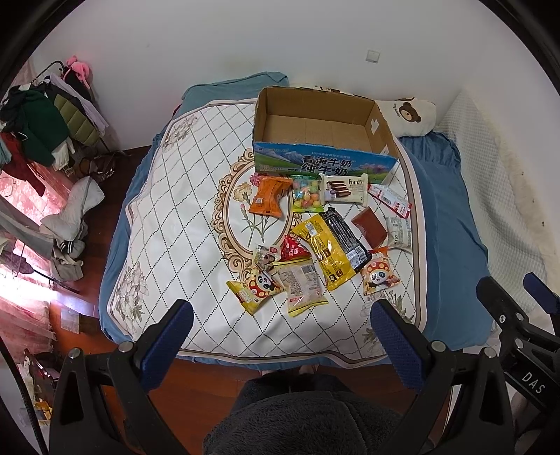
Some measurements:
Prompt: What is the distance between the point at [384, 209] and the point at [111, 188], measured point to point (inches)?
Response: 73.5 in

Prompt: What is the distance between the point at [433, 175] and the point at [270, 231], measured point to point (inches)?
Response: 39.7 in

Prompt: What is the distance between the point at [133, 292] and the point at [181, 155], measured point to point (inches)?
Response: 13.8 in

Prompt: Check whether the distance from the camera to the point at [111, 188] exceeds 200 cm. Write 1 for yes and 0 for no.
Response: 0

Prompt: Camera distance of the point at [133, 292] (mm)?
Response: 412 mm

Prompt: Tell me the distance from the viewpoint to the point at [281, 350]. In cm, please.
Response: 43.8 cm

